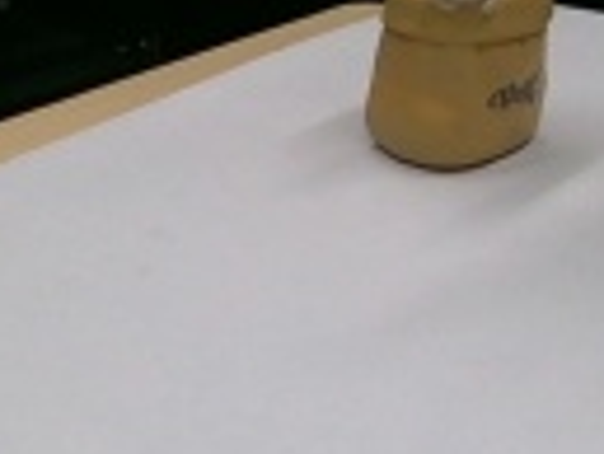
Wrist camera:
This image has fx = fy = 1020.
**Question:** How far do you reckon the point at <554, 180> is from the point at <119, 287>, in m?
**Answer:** Roughly 0.204 m in a straight line.

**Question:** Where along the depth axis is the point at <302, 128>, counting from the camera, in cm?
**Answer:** Roughly 53.3 cm.

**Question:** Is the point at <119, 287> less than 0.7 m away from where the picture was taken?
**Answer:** yes

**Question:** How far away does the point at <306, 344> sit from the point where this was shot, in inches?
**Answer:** 14.0 in, roughly.

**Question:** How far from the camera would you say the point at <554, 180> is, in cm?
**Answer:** 47.0 cm.

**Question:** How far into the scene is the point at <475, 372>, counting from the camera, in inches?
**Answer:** 13.4 in.

